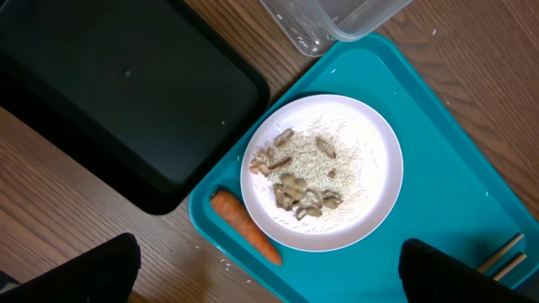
Prompt: Please say if the plate at (x=335, y=114) is on the left or right of the tool.
Response: Right

Prompt: Please say if the teal tray at (x=459, y=210) is on the left or right of the tool.
Response: Right

Prompt: Compute the depth of the teal tray at (x=459, y=210) in camera coordinates. Use m.
Response: 0.354 meters

Prompt: How much further along its pointing direction must the tool tip go to reach the level of the plate at (x=335, y=114)? Use m.
Response: 0.226 meters

